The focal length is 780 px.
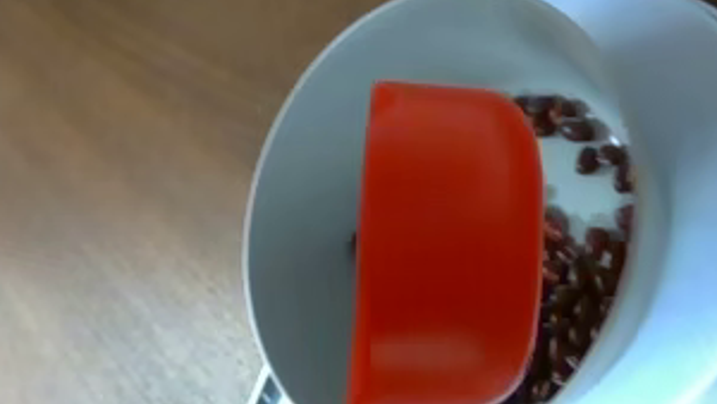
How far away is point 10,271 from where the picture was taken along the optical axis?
0.524 meters

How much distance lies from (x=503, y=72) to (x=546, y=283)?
0.205 ft

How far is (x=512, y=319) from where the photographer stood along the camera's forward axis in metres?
0.100

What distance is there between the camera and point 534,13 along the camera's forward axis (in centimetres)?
18.4

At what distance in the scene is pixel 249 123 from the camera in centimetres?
38.2

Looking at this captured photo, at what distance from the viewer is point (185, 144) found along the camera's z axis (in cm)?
41.5

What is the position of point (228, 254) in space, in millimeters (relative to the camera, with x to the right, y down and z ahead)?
(-62, 25, 372)

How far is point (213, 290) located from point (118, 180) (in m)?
0.119

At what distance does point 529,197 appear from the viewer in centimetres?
10.3

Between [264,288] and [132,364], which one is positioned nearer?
[264,288]

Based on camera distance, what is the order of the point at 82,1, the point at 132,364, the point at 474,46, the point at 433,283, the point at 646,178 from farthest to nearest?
the point at 82,1 > the point at 132,364 > the point at 474,46 > the point at 646,178 > the point at 433,283

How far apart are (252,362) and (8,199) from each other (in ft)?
0.957

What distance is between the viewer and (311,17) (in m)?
0.365

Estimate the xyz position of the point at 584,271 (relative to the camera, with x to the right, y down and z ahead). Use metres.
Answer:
(0.059, 0.018, 0.202)

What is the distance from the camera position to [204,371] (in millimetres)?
368

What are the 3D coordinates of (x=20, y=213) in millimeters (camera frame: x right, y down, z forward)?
(-231, 8, 532)

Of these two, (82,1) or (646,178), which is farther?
(82,1)

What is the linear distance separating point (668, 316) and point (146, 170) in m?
0.316

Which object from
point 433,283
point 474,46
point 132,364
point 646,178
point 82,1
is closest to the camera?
point 433,283

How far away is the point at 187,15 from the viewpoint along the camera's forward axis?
437 mm

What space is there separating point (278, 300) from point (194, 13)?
0.253 meters

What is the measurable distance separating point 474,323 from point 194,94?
0.342m

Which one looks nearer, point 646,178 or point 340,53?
point 646,178
